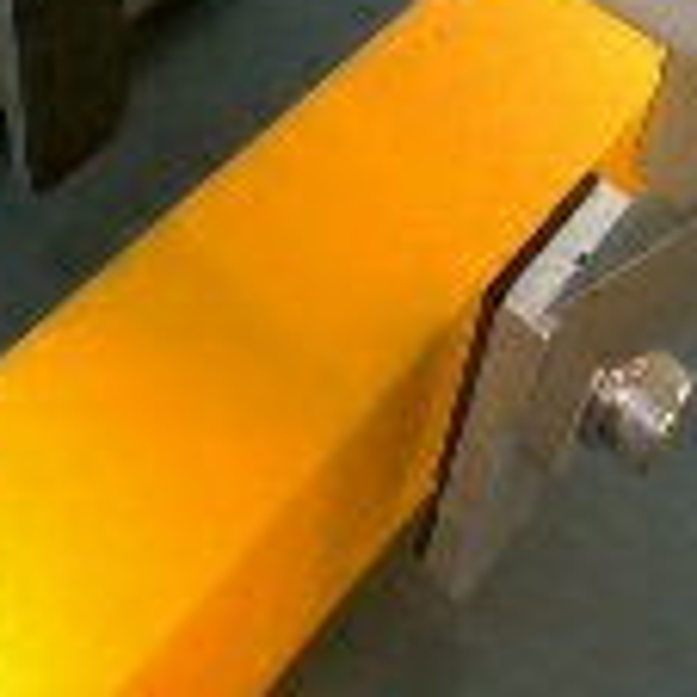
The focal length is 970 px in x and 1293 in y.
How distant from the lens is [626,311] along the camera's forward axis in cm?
10.7

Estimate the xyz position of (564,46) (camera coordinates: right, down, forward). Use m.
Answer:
(0.034, -0.036, 0.168)

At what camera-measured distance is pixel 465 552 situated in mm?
136

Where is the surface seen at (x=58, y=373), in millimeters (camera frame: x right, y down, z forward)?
(-36, 2, 118)

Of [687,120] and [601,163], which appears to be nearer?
[687,120]

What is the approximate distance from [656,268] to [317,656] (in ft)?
0.220

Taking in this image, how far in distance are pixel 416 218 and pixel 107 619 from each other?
6.4 centimetres

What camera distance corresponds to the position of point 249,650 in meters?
0.126

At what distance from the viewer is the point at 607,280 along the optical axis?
0.350 ft

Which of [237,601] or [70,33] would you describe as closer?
[237,601]

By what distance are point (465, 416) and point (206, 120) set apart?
9.6cm

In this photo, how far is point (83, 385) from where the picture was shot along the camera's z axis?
0.118m

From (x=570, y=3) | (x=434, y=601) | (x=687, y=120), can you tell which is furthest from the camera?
(x=570, y=3)

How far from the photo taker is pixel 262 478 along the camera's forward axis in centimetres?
11.5

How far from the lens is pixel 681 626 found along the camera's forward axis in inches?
6.17

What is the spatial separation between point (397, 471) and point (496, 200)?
3.2 cm

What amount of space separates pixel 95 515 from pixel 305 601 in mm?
38

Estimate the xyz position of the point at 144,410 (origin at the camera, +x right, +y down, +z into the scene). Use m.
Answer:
(-0.025, 0.006, 0.117)

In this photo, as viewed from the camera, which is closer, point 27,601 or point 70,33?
point 27,601

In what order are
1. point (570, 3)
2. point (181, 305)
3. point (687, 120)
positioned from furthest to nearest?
point (570, 3)
point (181, 305)
point (687, 120)

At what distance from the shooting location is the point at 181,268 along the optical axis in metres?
0.131

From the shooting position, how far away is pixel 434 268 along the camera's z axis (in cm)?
13.7

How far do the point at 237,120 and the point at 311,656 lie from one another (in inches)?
3.78
